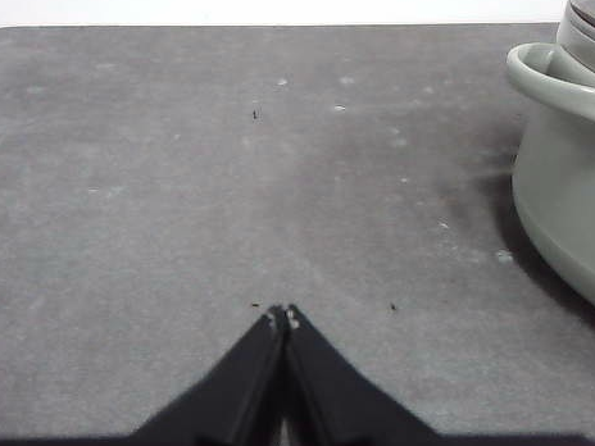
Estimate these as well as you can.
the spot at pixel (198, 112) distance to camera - 20.5in
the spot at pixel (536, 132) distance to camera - 12.7in
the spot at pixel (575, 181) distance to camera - 11.3in
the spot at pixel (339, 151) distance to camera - 18.3in
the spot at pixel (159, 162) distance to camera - 17.5in
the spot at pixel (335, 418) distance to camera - 3.3in
